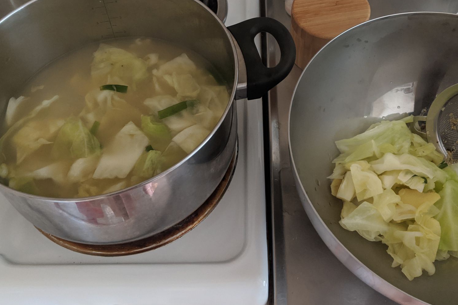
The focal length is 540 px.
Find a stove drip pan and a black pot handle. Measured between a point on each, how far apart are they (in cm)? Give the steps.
Stove drip pan: pixel (158, 236), depth ≈ 53.2 cm
Black pot handle: pixel (255, 60), depth ≈ 53.6 cm
Difference across the image ≈ 19.8 cm
Depth difference = 53.6 - 53.2 = 0.4 cm
Distance = sqrt(difference across the image^2 + depth difference^2) = sqrt(19.8^2 + 0.4^2) = 19.8 cm
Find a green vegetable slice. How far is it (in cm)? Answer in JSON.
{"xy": [75, 141], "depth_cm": 56.6}
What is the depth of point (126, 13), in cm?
65.2
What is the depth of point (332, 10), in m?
0.638
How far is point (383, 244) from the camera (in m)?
0.534
